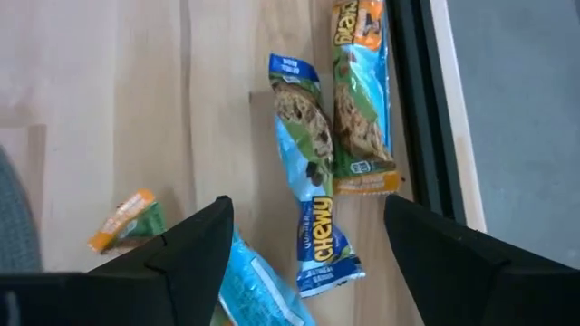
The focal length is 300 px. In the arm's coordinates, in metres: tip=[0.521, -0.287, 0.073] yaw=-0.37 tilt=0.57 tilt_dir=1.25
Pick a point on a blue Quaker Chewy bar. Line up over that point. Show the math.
Blue Quaker Chewy bar: at (329, 262)
Spot straight below the gripper: (310, 213)
Error right in the image ~ 0.010 m
Error up in the image ~ -0.025 m
Image right, in the arm's axes = (cos(yaw), sin(yaw)) = (cos(-0.37), sin(-0.37)) = (0.932, -0.362)
Image up, in the arm's axes = (-sin(yaw), cos(yaw)) = (0.362, 0.932)
Move = error right * image right + error up * image up = 0.010 * (0.932, -0.362) + (-0.025) * (0.362, 0.932) = (0.000, -0.027) m
Goal = tip + move = (0.521, -0.287) + (0.000, -0.027) = (0.521, -0.314) m
Distance to move = sqrt(0.000**2 + (-0.027)**2) = 0.027 m
Already lined up (within 0.02 m)? 0.027 >= 0.02, so no
